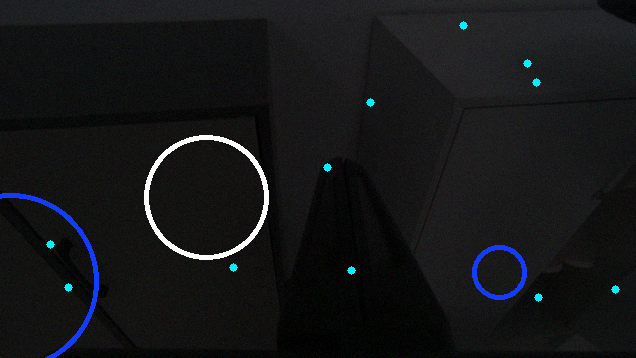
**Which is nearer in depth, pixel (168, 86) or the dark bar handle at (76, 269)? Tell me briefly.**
Pixel (168, 86).

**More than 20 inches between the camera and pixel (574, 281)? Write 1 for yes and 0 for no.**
1

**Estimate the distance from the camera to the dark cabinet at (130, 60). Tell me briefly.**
Looks like 13.5 inches.

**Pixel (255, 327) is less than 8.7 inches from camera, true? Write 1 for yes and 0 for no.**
0

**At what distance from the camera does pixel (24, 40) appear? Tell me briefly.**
Roughly 15.6 inches from the viewpoint.

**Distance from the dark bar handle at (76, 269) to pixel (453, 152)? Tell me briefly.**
Around 16.5 inches.

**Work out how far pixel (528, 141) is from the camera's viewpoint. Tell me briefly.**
It's roughly 12.5 inches from the lens.

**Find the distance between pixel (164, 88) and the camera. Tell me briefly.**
Roughly 11.5 inches from the viewpoint.

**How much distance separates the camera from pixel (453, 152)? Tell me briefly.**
It's about 12.4 inches away.

